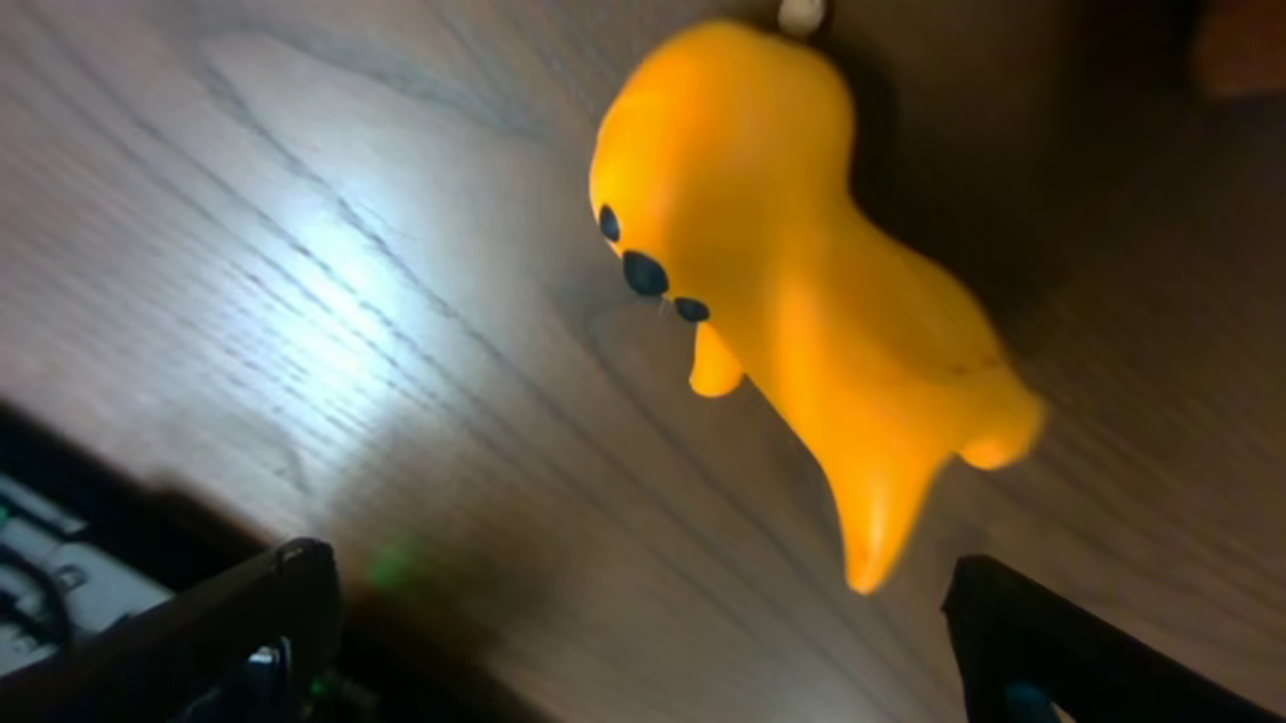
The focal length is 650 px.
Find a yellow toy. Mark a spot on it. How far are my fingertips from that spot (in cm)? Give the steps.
Where the fingertips would meet: pixel (635, 598), depth ≈ 9.5 cm
Yellow toy: pixel (828, 312), depth ≈ 15.3 cm
Ahead = object depth − fingertip depth = 15.3 − 9.5 = 5.8 cm
Right of the fingertips ≈ 4.5 cm
Down from the fingertips ≈ -4.6 cm
Distance = √(ahead² + right² + down²) = √(5.8² + 4.5² + (-4.6)²) = 8.7 cm
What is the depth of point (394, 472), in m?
0.236
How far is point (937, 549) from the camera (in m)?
0.247
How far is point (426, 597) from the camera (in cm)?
25.8
